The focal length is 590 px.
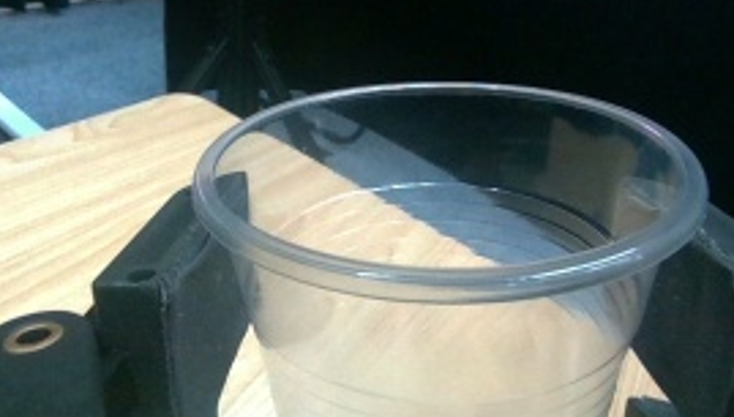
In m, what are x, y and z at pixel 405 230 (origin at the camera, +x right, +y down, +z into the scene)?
(0.009, 0.005, 0.135)

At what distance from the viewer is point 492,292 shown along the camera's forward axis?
6.3 centimetres

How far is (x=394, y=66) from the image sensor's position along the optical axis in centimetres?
134.2

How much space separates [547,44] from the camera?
1.082 m

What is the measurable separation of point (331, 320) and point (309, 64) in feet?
4.944

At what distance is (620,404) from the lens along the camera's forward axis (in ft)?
1.030

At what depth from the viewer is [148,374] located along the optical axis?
0.241ft

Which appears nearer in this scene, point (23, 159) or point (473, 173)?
point (473, 173)

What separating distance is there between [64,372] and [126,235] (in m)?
0.314

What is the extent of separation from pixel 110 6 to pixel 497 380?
2489 mm

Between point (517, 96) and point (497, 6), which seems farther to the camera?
point (497, 6)

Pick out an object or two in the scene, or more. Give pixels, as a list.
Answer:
- clear plastic cup (454, 322)

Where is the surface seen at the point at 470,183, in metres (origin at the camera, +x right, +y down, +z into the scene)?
(0.023, -0.006, 0.133)

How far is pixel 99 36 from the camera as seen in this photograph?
1983mm

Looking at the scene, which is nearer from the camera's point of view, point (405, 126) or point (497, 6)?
point (405, 126)

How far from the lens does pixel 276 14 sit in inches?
57.85

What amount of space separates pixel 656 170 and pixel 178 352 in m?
0.073

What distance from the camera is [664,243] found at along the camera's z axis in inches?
2.66
